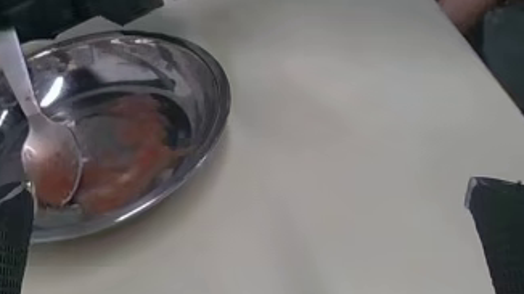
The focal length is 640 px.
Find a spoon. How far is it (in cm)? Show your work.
Position in the image: (44, 126)
Edges: (16, 36), (64, 204)
Apparent size = sqrt((64 - 16)^2 + (204 - 36)^2) = 175 px
True size: about 8.3 cm
Depth = focal length * true size / apparent size = 640 * 8.3 / 175 = 30.4 cm
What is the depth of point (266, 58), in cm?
33.1
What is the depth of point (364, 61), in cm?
31.5
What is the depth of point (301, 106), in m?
0.298
